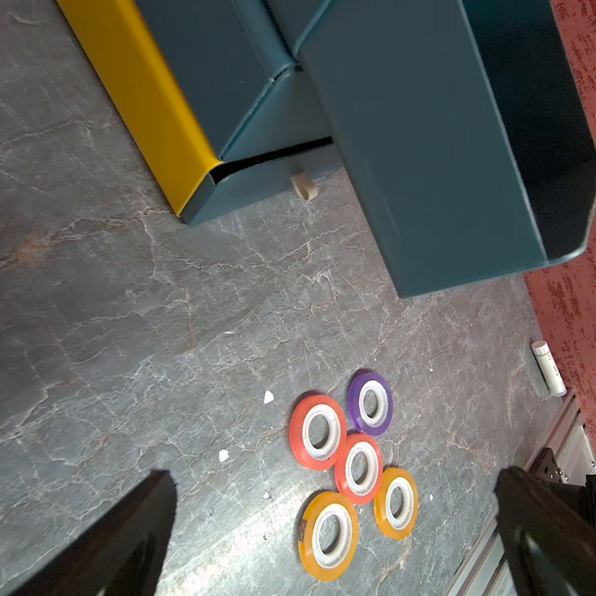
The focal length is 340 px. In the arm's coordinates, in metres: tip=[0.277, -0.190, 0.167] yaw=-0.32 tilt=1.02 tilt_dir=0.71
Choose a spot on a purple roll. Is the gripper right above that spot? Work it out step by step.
Purple roll: at (374, 425)
Going straight down, the gripper lands at: (173, 452)
Gap right in the picture: about 0.174 m
Gap up in the picture: about 0.015 m
Picture right, in the arm's axes = (cos(yaw), sin(yaw)) = (cos(-0.32), sin(-0.32)) = (0.949, -0.315)
Picture up, in the arm's axes = (-sin(yaw), cos(yaw)) = (0.315, 0.949)
Move = gap right * picture right + gap up * picture up = 0.174 * (0.949, -0.315) + 0.015 * (0.315, 0.949) = (0.170, -0.041) m
Goal = tip + move = (0.277, -0.190) + (0.170, -0.041) = (0.447, -0.231) m
Distance to move = sqrt(0.170^2 + (-0.041)^2) = 0.175 m
Lined up (within 0.02 m)? 0.175 >= 0.02, so no
